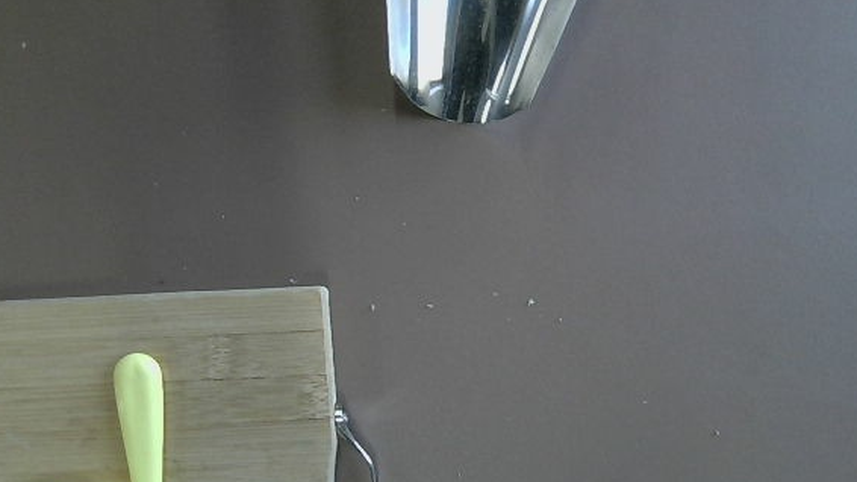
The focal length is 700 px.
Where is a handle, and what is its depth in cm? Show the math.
Position in the image: (137, 378)
Edge pixels: (125, 447), (162, 443)
Apparent size = √((162 − 125)² + (447 − 443)²) = 37 px
True size ≈ 1.8 cm
Depth = focal length × true size ÷ apparent size = 700 × 1.8 ÷ 37 = 34.1 cm
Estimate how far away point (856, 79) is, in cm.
34.8
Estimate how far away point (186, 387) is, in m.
0.35
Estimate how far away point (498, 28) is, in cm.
32.7
